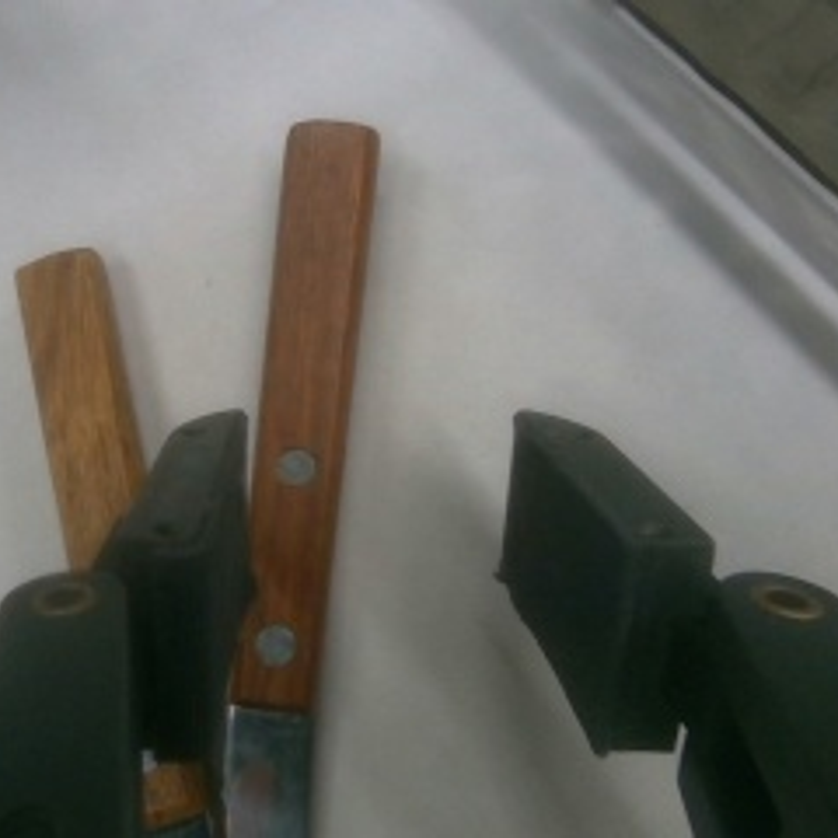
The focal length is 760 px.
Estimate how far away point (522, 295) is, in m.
0.135
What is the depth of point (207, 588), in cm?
7.1
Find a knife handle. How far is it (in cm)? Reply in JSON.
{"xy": [329, 183], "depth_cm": 13.0}
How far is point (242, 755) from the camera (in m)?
0.116
